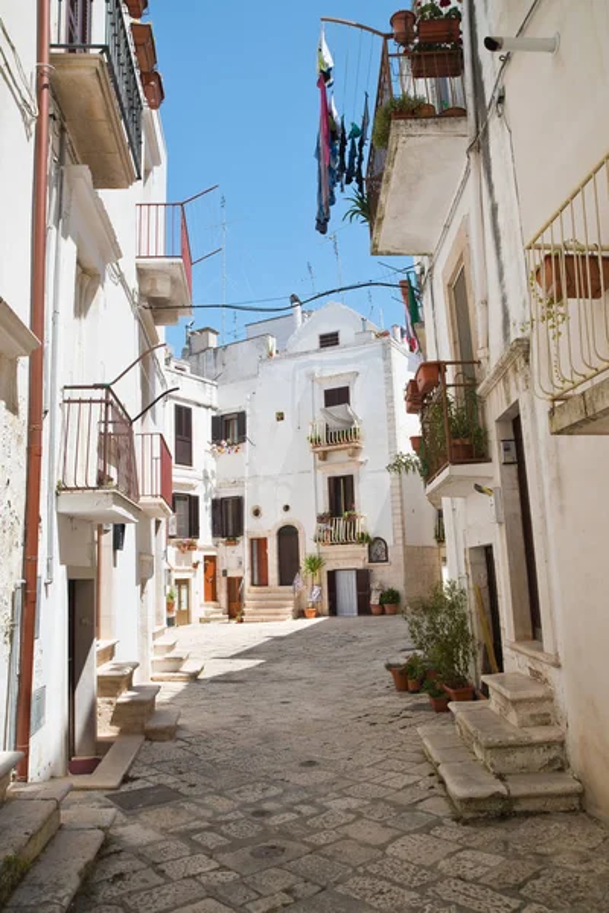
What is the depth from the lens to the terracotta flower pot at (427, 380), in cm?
780.1
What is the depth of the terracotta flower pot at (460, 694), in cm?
768.8
